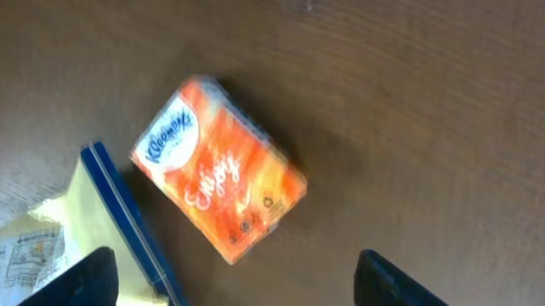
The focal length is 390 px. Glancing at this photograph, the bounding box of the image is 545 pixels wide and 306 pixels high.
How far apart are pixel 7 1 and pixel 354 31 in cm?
21.6

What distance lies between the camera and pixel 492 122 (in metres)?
0.183

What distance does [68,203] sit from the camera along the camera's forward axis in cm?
18.8

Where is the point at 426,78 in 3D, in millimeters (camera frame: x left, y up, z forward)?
(-72, 35, 186)

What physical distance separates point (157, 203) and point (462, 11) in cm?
18.3

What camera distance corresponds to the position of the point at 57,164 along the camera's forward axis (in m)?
0.229

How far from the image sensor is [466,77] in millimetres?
183

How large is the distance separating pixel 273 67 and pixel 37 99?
0.498ft

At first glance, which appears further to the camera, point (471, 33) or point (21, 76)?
point (21, 76)

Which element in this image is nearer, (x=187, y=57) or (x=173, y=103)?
(x=173, y=103)

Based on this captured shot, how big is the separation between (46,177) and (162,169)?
0.102 m

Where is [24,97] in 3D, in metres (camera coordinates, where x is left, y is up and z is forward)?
(0.159, 0.035, 0.229)

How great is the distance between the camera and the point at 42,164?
0.758 feet

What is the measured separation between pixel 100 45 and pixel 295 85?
0.118 metres

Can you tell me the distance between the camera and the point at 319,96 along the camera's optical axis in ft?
0.642

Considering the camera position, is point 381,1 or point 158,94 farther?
point 158,94

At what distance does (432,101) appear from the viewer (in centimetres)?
18.7

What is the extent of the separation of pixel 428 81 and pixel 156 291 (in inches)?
6.61

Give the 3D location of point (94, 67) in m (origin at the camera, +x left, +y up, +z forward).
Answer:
(0.106, 0.051, 0.217)

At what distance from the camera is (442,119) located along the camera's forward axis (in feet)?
0.614

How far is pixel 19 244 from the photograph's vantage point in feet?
0.682
